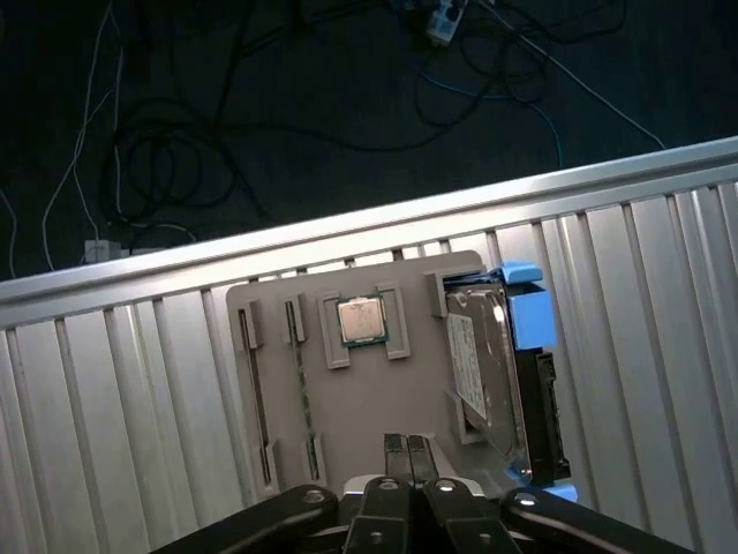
**Question:** Does the camera see the flat grey plastic tray at pixel (347, 398) from a shorter distance than the dark grey metal disk at pixel (498, 374)?
(A) Yes
(B) No
**Answer:** B

**Question:** How far does the camera sit from the surface at (543, 21)?
(A) 121.2 cm
(B) 64.2 cm
**Answer:** A

**Question:** For this image, is the ribbed silver metal counter at pixel (117, 394) less than 79 cm away from the camera?
(A) Yes
(B) No
**Answer:** A

